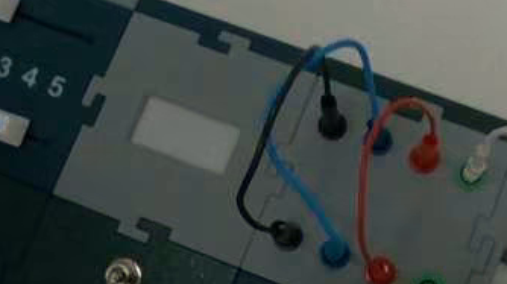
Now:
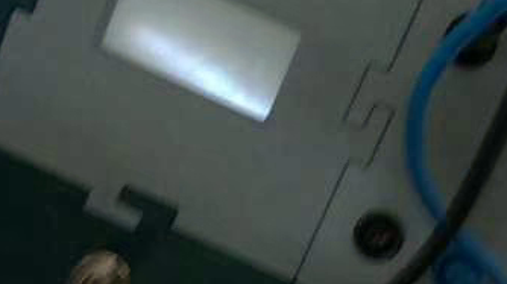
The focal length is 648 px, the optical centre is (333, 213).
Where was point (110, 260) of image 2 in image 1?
[129, 262]
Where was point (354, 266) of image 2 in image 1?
[275, 254]
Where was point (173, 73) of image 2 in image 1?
[170, 153]
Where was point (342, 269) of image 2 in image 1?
[268, 257]
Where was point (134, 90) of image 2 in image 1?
[148, 163]
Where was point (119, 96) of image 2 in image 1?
[139, 167]
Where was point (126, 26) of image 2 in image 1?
[145, 130]
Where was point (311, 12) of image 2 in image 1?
[246, 117]
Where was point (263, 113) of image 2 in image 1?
[221, 171]
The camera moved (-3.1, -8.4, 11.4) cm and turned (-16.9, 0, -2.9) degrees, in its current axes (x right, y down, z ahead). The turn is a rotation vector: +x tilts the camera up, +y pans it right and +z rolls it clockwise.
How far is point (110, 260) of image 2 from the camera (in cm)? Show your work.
Same point in image 1: (129, 262)
Lens distortion: small
With the camera's turn undone = (129, 262) rotated by (16.9, 0, 2.9) degrees = (127, 58)
Disparity in y = 58 - 260 = -202 px
Pixels from centre = 58 - 213 = -155 px
Depth = (focal length * move down - pixels from centre * move ahead) / disparity = (648 * (-8.4) - (-155) * 11.4) / (-202) = (-5443.2 - (-1767)) / (-202) = -3676.2 / (-202) = 18.2 cm
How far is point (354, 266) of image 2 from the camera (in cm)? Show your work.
Same point in image 1: (275, 254)
Lens distortion: small
With the camera's turn undone = (275, 254) rotated by (16.9, 0, 2.9) degrees = (276, 57)
Disparity in y = 57 - 266 = -209 px
Pixels from centre = 57 - 213 = -156 px
Depth = (focal length * move down - pixels from centre * move ahead) / disparity = (648 * (-8.4) - (-156) * 11.4) / (-209) = (-5443.2 - (-1778.4)) / (-209) = -3664.8 / (-209) = 17.5 cm
